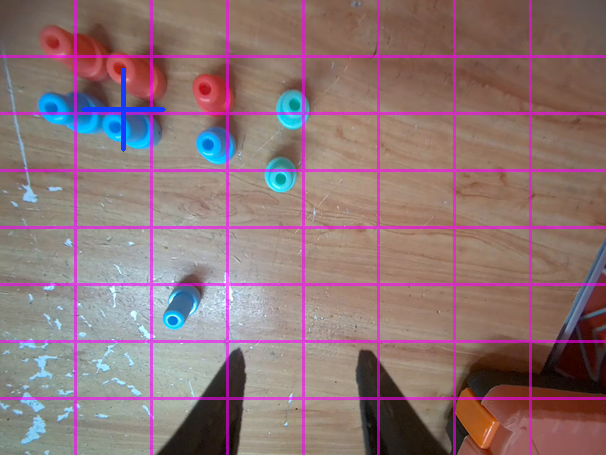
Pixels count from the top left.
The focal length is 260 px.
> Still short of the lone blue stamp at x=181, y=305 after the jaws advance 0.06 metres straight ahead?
yes
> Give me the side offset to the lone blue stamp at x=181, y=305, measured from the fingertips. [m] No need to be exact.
With respect to the gripper tips, the lateral displacement of the lone blue stamp at x=181, y=305 is 0.10 metres left.
